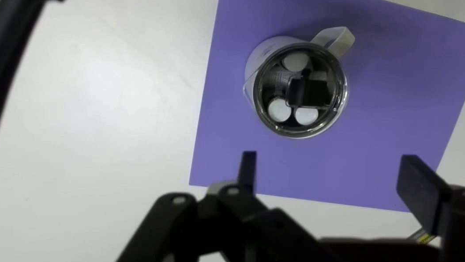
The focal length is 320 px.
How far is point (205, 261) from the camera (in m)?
0.447
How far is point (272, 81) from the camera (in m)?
0.297
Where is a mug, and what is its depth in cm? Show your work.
Location: (277, 60)
Edges: (290, 137), (301, 40)
Size in pixels = √((301 − 290)² + (137 − 40)²) = 98 px
Actual size ≈ 8.6 cm
Depth = focal length × actual size ÷ size in pixels = 320 × 8.6 ÷ 98 = 28.1 cm
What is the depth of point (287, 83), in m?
0.304
